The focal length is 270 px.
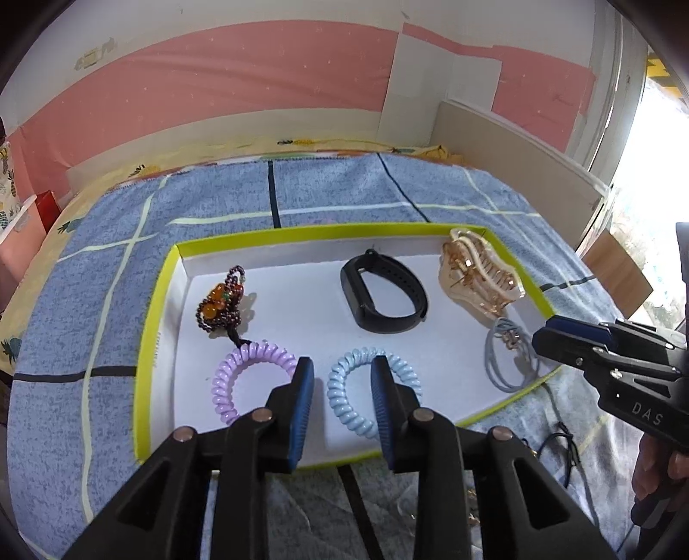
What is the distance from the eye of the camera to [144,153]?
2.861 feet

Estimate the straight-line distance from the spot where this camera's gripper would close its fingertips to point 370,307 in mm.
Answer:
47

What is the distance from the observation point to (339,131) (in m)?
1.113

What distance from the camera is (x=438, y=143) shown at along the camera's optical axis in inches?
45.33

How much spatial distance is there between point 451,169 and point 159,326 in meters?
0.455

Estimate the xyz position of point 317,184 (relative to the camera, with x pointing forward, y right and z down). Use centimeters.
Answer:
(28.8, -2.8, -13.0)

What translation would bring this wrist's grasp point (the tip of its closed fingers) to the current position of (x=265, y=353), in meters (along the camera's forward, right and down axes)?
(0.012, -0.043, -0.002)

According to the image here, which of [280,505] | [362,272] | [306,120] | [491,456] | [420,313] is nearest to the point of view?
[491,456]

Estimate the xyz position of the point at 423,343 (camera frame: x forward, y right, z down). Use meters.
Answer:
(0.168, 0.055, 0.032)

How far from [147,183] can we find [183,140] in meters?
0.956

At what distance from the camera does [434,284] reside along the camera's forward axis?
206 millimetres

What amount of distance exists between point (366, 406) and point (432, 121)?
147.1 cm

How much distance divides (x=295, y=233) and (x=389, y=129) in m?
1.275

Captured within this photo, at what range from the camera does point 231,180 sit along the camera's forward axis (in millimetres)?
283

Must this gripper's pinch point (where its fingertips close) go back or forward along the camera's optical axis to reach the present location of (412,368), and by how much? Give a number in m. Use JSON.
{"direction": "forward", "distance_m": 0.024}

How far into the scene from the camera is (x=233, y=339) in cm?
14.7

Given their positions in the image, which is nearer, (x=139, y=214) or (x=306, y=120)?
(x=139, y=214)

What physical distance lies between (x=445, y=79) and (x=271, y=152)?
0.969 metres

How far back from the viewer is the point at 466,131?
0.940 m

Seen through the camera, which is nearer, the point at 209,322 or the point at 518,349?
the point at 209,322

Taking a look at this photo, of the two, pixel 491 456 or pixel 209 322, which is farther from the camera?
pixel 209 322

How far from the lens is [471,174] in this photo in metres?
0.396

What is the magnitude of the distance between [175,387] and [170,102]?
1.282 metres

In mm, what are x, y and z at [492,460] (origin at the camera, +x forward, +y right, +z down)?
(56, 44, 48)

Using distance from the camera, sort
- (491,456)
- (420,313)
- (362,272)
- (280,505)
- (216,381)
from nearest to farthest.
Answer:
1. (491,456)
2. (280,505)
3. (216,381)
4. (420,313)
5. (362,272)

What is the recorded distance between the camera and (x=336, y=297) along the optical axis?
0.186 m

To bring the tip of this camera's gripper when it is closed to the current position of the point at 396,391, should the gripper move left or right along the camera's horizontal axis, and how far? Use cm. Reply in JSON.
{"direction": "right", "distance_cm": 2.1}
